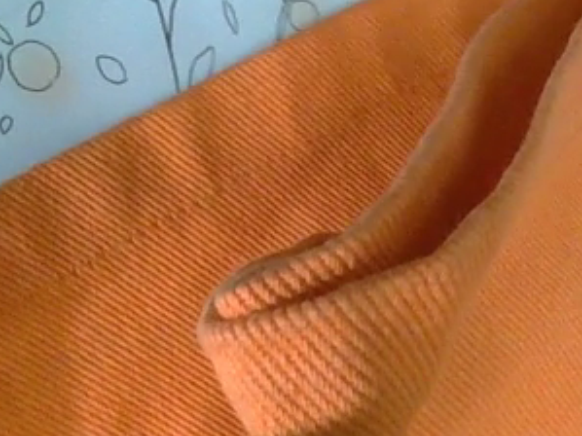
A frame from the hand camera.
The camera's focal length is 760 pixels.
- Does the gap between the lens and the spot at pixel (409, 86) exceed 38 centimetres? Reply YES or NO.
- NO
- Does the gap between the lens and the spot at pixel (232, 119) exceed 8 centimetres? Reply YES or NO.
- YES
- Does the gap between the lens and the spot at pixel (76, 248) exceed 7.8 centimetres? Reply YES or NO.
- YES
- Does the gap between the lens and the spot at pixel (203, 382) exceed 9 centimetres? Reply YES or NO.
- YES
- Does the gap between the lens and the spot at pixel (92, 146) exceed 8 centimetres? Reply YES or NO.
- YES
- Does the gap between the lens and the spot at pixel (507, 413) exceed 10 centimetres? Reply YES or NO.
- YES
